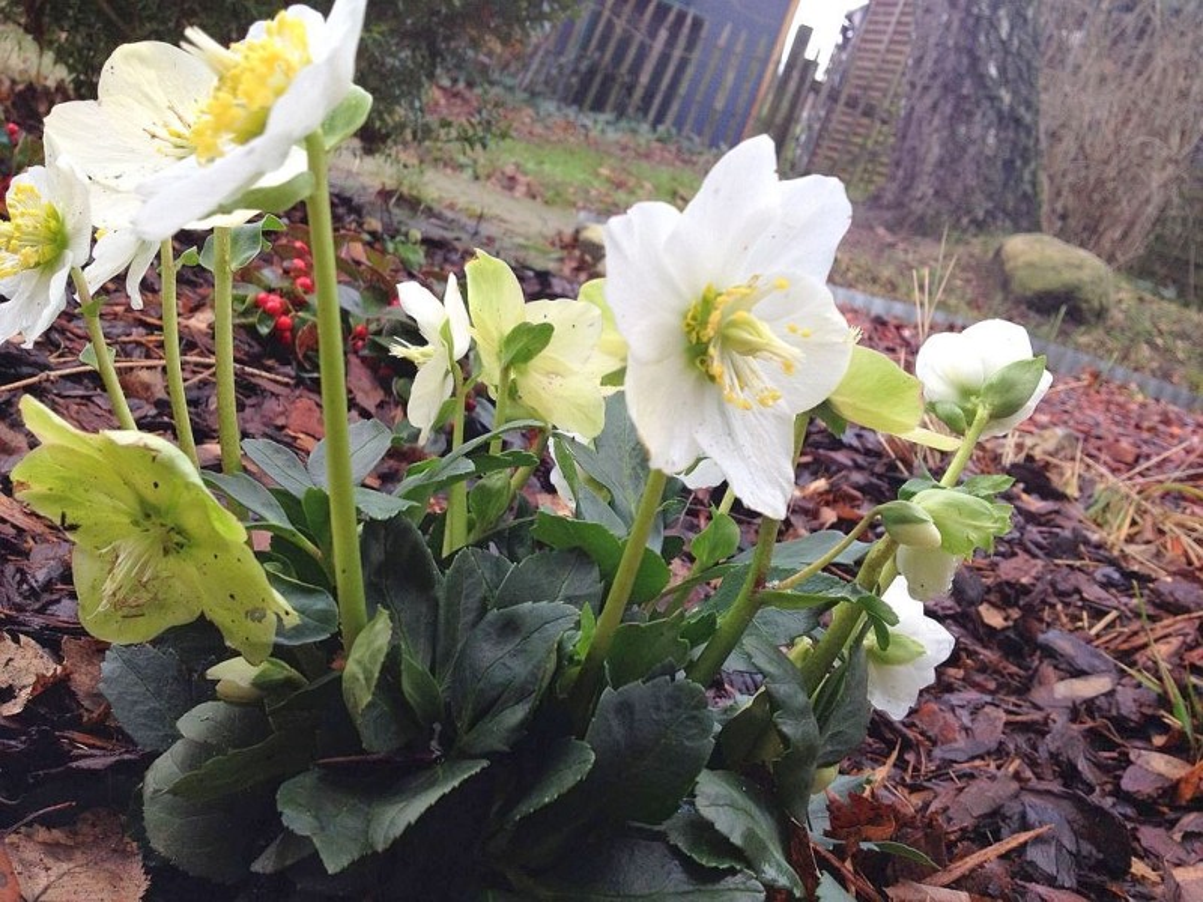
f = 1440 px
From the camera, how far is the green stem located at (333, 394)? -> About 28.3 centimetres.
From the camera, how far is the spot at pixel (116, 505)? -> About 30.4 centimetres.
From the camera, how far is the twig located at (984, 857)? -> About 42.0 centimetres.
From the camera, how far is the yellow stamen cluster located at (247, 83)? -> About 26.6 centimetres.
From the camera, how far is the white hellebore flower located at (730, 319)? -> About 29.5 centimetres.
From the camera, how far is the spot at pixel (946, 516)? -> About 31.6 centimetres.
